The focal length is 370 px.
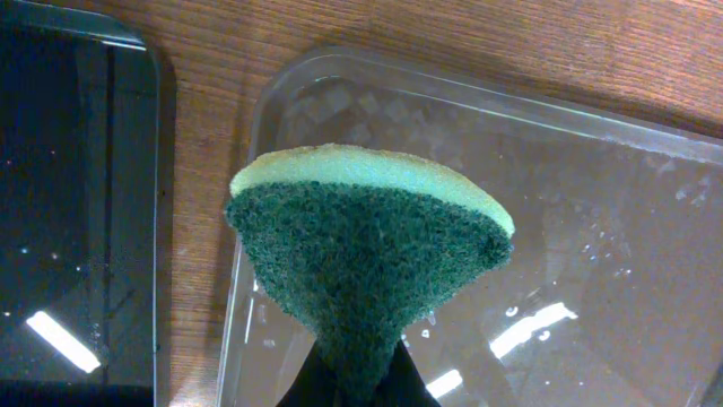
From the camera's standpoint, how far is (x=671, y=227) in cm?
26.7

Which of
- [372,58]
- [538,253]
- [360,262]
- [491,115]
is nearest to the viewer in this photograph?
[360,262]

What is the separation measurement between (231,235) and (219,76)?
0.097 meters

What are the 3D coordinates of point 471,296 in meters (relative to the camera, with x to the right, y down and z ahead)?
(0.079, 0.067, 0.265)

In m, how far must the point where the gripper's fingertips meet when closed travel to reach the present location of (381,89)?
0.161

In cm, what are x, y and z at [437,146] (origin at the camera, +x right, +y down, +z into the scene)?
(4.7, -3.7, 23.2)

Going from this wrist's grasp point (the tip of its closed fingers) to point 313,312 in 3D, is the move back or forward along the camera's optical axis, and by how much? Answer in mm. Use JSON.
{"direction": "back", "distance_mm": 20}

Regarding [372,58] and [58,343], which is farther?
[58,343]

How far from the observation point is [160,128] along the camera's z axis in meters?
0.212

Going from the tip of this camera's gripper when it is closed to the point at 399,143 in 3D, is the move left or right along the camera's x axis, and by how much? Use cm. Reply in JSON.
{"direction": "right", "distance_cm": 2.4}

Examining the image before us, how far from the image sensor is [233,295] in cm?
23.3

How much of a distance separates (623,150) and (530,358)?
16.8 centimetres

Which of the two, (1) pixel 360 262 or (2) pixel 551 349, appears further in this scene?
(2) pixel 551 349

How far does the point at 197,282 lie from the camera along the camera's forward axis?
24.2 centimetres

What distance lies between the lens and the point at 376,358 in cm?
7.4

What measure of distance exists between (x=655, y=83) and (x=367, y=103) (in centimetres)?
19.0

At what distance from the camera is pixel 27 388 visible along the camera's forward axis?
0.248m

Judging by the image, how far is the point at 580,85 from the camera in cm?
23.2

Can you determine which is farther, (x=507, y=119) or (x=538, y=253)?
(x=538, y=253)

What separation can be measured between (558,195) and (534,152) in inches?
1.43

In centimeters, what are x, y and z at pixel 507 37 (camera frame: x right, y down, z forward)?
(8.8, -10.1, 22.1)

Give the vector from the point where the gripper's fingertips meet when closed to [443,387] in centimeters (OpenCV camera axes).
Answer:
(6.4, 10.8, 18.8)

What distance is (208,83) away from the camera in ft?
0.692

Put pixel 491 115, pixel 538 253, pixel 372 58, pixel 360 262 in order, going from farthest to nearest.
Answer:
pixel 538 253, pixel 491 115, pixel 372 58, pixel 360 262

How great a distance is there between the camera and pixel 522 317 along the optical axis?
0.274 meters

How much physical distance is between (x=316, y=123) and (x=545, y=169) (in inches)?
6.03

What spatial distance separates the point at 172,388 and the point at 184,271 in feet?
0.306
